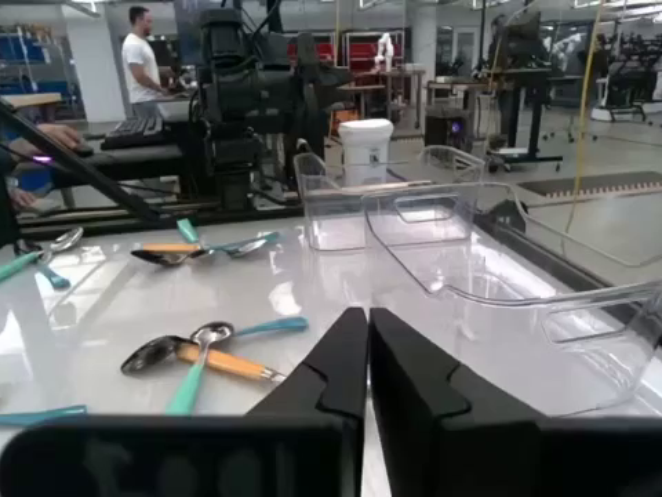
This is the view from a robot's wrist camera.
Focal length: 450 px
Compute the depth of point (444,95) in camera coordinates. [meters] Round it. Roughly 4.01 meters
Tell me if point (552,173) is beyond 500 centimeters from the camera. No
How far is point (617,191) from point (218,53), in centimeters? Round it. Roughly 323 centimeters
